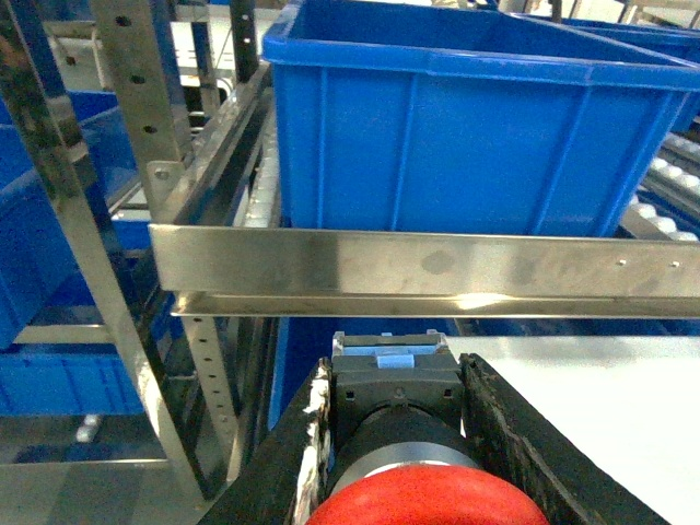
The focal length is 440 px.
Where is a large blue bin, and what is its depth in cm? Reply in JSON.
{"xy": [427, 119], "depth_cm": 34.6}
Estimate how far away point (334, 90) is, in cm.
32.7
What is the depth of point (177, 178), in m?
0.470
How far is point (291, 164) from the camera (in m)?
0.363
